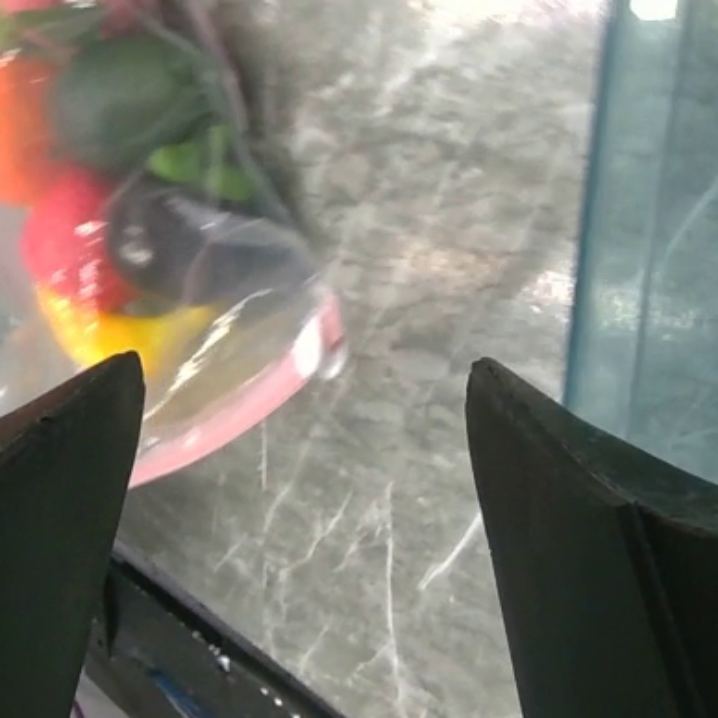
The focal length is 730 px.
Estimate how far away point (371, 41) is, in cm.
26.8
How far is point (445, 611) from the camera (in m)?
0.306
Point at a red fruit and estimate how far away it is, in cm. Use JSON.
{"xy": [61, 243], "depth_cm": 33.5}
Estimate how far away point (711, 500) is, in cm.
7.6
